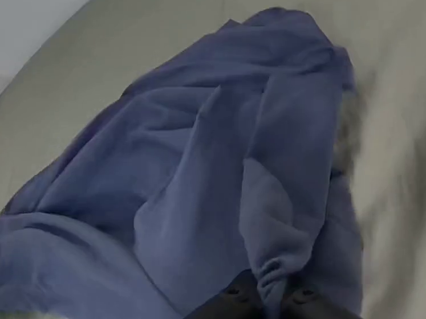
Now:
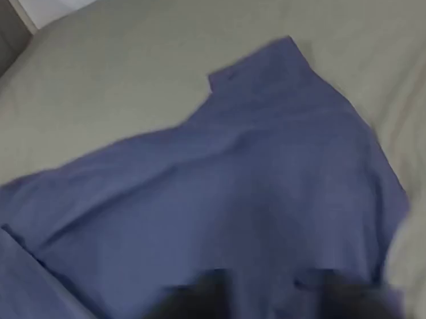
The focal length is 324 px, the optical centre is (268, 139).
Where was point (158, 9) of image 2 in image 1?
[80, 60]
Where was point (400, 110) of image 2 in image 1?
out of view
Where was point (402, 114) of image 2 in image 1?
out of view
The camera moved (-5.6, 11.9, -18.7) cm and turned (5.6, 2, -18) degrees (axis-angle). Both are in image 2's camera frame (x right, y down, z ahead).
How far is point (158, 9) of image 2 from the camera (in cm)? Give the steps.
Same point in image 1: (80, 60)
Lens distortion: too large to triangulate
Depth ≈ 76.2 cm
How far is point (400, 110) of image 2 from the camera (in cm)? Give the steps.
Same point in image 1: out of view, so can't triangulate
Depth ≈ 36.5 cm
